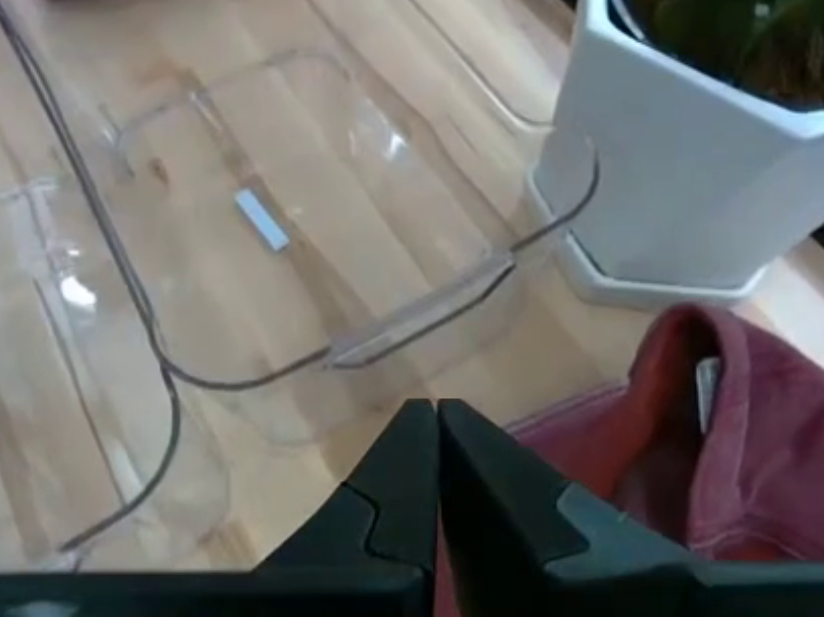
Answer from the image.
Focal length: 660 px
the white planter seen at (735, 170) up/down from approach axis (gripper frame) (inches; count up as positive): 1.0
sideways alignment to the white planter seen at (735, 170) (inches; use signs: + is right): 4.3
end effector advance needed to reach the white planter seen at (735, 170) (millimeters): 131
